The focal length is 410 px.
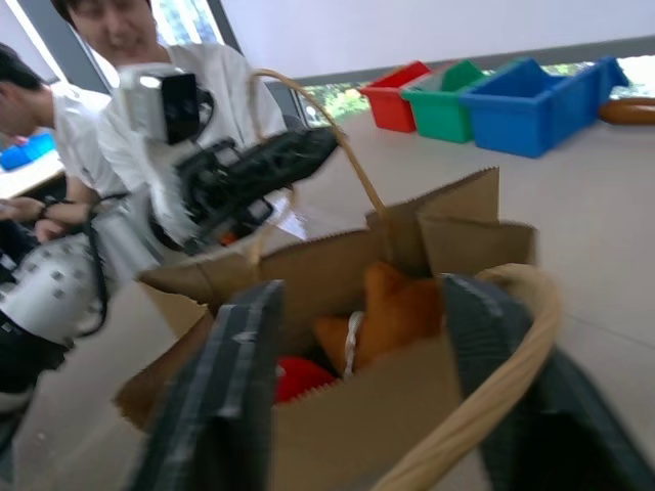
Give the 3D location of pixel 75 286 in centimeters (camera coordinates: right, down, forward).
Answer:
(-17.1, 2.9, 27.7)

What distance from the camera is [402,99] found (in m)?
0.67

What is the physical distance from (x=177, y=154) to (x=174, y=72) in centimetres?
5.3

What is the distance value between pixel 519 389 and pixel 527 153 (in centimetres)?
50.1

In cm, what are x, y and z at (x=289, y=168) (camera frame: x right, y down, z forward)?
(-2.1, -4.9, 25.9)

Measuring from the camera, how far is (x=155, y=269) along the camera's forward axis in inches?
9.57

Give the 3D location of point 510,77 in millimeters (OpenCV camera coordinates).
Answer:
(259, -232, 551)

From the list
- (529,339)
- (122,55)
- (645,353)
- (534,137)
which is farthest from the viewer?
(122,55)

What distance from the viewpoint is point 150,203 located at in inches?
11.44

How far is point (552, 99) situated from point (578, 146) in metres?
0.06

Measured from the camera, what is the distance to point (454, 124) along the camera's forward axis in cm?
57.9

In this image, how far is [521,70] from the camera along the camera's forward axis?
0.56 metres

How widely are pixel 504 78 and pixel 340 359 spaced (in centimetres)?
47.2

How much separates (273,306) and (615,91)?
0.61 m

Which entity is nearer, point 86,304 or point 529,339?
point 529,339

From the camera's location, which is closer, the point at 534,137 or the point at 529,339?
the point at 529,339

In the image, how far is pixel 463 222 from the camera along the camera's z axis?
0.24 meters

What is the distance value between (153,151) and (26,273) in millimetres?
122

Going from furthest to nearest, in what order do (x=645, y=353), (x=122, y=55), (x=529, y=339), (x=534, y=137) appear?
(x=122, y=55) → (x=534, y=137) → (x=645, y=353) → (x=529, y=339)

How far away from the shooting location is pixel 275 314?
91mm

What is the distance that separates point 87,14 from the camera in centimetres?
75.8

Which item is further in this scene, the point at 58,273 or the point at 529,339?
the point at 58,273

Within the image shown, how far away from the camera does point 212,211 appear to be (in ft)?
0.86
